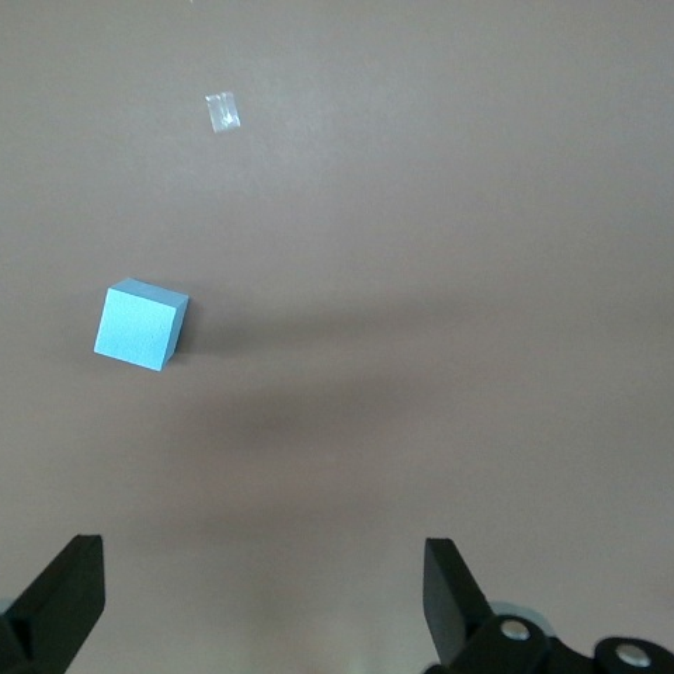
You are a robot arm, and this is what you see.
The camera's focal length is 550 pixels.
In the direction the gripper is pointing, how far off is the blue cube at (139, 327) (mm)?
315mm.
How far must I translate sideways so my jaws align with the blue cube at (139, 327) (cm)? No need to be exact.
13cm left.
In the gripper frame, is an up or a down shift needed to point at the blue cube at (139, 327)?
Up.
